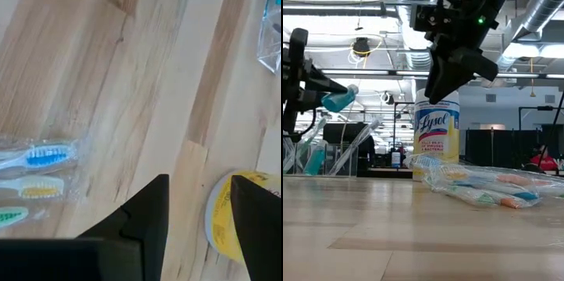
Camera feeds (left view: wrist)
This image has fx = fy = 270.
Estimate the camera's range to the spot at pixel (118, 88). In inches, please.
9.5
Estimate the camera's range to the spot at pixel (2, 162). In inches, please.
7.4
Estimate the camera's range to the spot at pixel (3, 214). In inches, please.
7.6
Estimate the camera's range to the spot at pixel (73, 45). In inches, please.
8.7
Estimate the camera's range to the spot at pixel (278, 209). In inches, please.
2.7
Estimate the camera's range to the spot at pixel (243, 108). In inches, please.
12.6
